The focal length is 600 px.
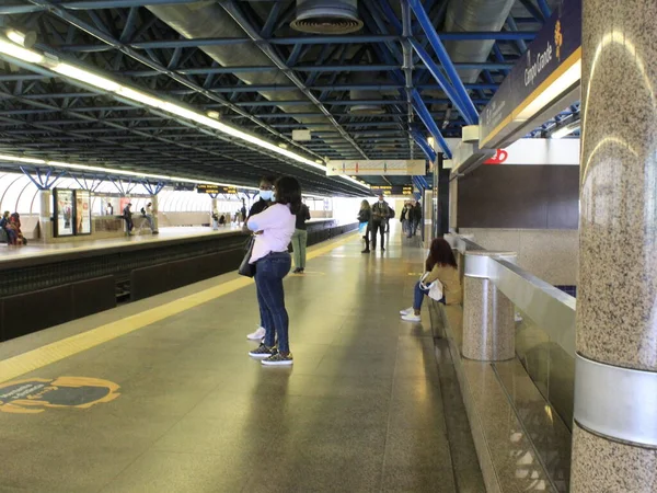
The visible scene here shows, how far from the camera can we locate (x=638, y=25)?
1595mm

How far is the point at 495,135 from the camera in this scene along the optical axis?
6.54 m

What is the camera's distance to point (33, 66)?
1092 centimetres

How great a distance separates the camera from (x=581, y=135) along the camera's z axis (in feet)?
5.99

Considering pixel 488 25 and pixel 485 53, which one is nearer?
pixel 488 25

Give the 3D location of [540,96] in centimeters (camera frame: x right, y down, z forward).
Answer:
(148, -105, 421)

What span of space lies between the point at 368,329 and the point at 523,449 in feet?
13.4

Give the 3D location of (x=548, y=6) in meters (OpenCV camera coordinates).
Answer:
(2.96, -3.24, 8.11)

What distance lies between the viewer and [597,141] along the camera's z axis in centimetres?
172

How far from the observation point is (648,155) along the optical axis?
1577mm

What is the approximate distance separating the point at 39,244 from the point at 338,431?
68.0ft

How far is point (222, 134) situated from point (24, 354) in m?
16.6

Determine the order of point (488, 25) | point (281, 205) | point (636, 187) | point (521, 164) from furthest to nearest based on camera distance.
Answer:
point (521, 164) > point (488, 25) > point (281, 205) > point (636, 187)

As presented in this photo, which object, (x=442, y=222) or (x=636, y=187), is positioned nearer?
(x=636, y=187)

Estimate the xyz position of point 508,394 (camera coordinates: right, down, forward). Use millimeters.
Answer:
(1190, 980, 3977)

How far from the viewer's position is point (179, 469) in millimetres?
3379

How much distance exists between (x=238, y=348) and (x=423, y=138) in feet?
42.5

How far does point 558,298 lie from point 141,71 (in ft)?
33.5

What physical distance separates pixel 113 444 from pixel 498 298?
3.01 meters

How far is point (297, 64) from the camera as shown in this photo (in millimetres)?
11055

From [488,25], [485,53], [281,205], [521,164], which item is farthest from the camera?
[521,164]

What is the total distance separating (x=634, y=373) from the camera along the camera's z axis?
5.38 feet
